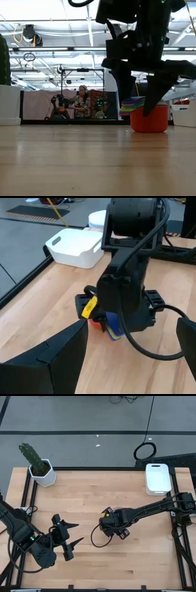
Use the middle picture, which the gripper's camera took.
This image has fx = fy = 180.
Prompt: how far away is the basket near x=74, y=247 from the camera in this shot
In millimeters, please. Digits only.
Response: 734

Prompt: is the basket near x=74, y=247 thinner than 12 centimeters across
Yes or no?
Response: no

